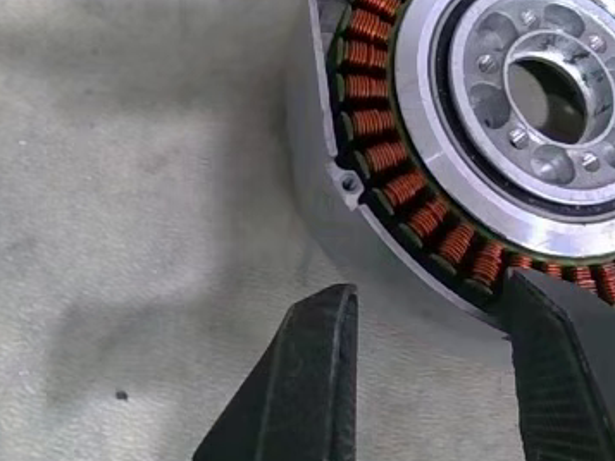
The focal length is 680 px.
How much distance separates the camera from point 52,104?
0.401ft

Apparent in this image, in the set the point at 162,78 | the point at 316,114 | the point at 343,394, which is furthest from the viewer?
the point at 162,78

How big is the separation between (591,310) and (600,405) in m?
0.018

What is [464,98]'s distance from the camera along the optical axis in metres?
0.111

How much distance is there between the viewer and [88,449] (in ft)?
0.354

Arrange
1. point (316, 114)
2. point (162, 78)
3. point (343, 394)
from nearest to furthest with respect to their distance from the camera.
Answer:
point (343, 394)
point (316, 114)
point (162, 78)

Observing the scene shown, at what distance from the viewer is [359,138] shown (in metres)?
0.108

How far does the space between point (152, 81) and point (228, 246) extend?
34mm

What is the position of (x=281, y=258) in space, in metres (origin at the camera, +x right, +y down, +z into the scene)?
(-0.004, 0.005, 0.124)

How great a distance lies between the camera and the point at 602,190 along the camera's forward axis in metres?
0.115

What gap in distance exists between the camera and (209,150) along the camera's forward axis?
126 millimetres

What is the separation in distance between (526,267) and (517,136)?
2.2 centimetres

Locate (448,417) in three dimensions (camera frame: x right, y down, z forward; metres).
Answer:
(0.026, 0.034, 0.122)

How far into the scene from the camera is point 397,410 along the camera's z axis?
120 millimetres

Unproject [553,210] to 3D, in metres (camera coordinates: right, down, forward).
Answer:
(0.041, -0.003, 0.111)

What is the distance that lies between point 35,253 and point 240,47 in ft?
0.176

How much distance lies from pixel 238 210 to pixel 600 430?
3.06 inches

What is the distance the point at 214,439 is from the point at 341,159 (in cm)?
5.4

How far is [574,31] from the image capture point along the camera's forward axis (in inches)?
5.03

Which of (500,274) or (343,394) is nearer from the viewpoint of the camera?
(343,394)

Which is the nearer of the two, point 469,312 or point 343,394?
point 343,394

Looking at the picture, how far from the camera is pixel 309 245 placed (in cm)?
12.6
